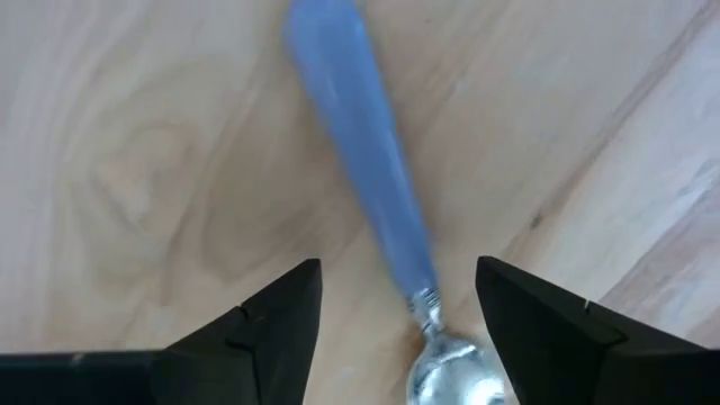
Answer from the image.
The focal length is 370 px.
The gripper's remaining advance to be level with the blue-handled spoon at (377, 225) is 0.007 m.
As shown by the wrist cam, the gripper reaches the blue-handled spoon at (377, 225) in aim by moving up.
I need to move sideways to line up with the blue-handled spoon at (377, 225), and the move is 0.006 m to the left.
